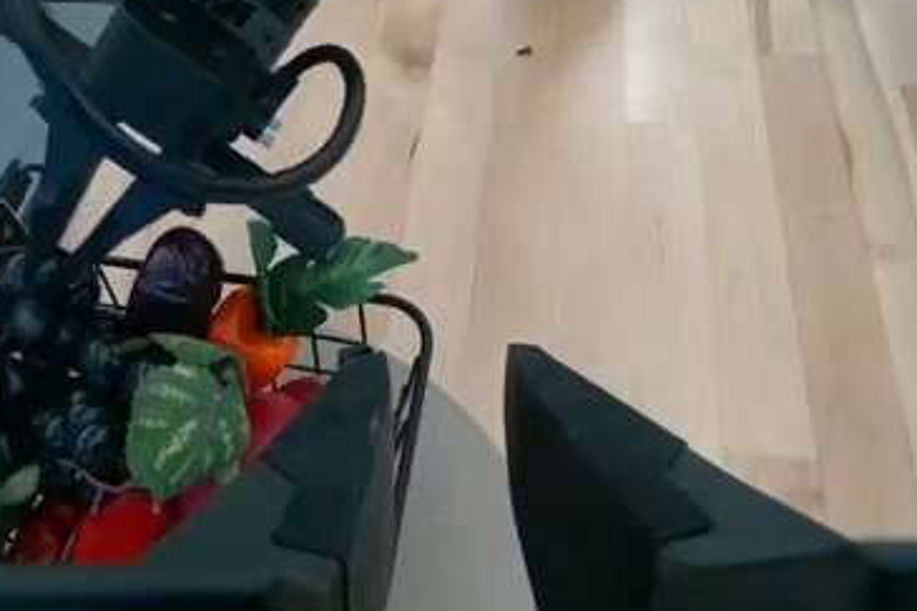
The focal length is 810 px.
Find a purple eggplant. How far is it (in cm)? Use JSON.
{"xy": [174, 300], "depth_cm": 33.4}
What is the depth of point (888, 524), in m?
0.399
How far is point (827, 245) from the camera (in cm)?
49.8
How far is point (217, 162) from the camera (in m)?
0.307
